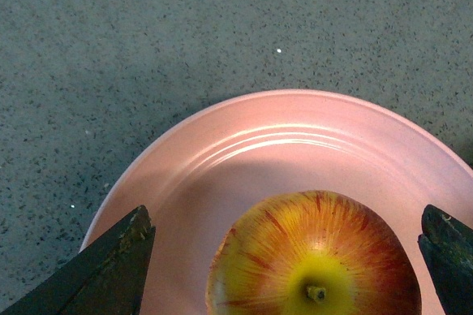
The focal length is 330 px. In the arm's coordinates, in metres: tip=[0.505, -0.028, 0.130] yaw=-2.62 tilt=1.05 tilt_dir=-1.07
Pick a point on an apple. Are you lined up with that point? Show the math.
Apple: pixel (316, 266)
Going straight down, the gripper lands at: (277, 215)
Error right in the picture ≈ 0.012 m
Error up in the picture ≈ -0.015 m
Picture right, in the arm's axes = (cos(yaw), sin(yaw)) = (cos(-2.62), sin(-2.62)) = (-0.867, -0.498)
Picture up, in the arm's axes = (-sin(yaw), cos(yaw)) = (0.498, -0.867)
Move = error right × picture right + error up × picture up = 0.012 × (-0.867, -0.498) + (-0.015) × (0.498, -0.867) = (-0.018, 0.007) m
Goal = tip + move = (0.505, -0.028) + (-0.018, 0.007) = (0.487, -0.021) m
Distance to move = √((-0.018)² + 0.007²) = 0.019 m
Lined up (within 0.02 m)? 0.019 < 0.02, so yes
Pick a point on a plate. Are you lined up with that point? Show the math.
Plate: pixel (259, 137)
Going straight down, the gripper lands at: (277, 215)
Error right in the picture ≈ -0.002 m
Error up in the picture ≈ 0.060 m
Picture right, in the arm's axes = (cos(yaw), sin(yaw)) = (cos(-2.62), sin(-2.62)) = (-0.867, -0.498)
Picture up, in the arm's axes = (-sin(yaw), cos(yaw)) = (0.498, -0.867)
Move = error right × picture right + error up × picture up = -0.002 × (-0.867, -0.498) + 0.060 × (0.498, -0.867) = (0.032, -0.051) m
Goal = tip + move = (0.505, -0.028) + (0.032, -0.051) = (0.537, -0.079) m
Distance to move = √(0.032² + (-0.051)²) = 0.060 m
Lined up (within 0.02 m)? 0.060 ≥ 0.02, so no
